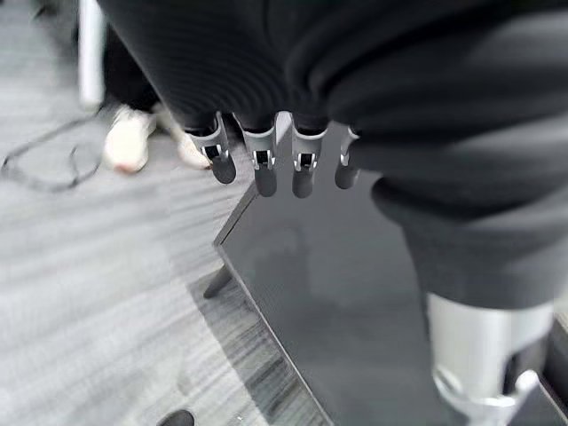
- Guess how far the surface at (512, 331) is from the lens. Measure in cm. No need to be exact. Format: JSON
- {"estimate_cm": 7}
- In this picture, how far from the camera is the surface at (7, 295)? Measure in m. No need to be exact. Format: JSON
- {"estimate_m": 0.50}
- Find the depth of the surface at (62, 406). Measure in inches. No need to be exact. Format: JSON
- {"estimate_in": 18}
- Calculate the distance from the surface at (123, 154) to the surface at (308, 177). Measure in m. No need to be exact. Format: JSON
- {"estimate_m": 0.76}
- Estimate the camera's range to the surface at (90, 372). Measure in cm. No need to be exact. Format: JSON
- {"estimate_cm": 50}
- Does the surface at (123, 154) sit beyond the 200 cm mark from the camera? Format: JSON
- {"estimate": false}
